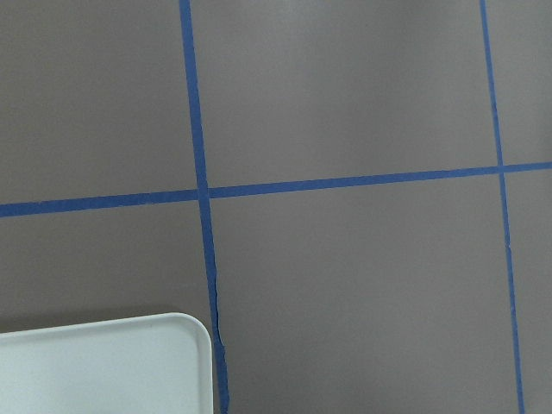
Prompt: Let me know whether point <180, 205> is farther from the camera than 59 centimeters. Answer yes or no.
Response: No.

Prompt: Let me know whether point <274, 72> is farther from the camera than 86 centimeters. Answer yes or no.
Response: No.

Prompt: Let me know whether point <161, 301> is farther from the camera than 20 centimeters. Answer yes or no.
Response: Yes.

Prompt: Let me know whether point <435, 341> is farther from the camera than 20 centimeters. Answer yes or no.
Response: Yes.

Prompt: Let me know whether point <248, 174> is farther from the camera than 90 centimeters. Answer yes or no.
Response: No.

Prompt: Let me know whether point <315, 104> is farther from the camera than 20 centimeters. Answer yes or no.
Response: Yes.

Prompt: Report the depth value at point <147, 158>. Reply in plain English.
Response: It's about 35.4 centimeters away.

